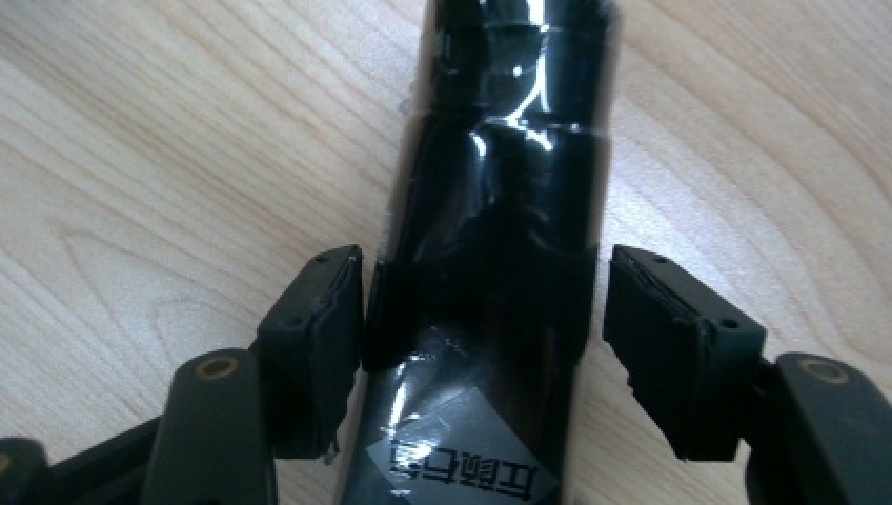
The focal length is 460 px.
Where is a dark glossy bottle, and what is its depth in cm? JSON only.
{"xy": [480, 306], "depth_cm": 7.3}
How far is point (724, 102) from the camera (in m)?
0.112
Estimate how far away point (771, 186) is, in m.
0.113
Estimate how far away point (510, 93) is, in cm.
7.1
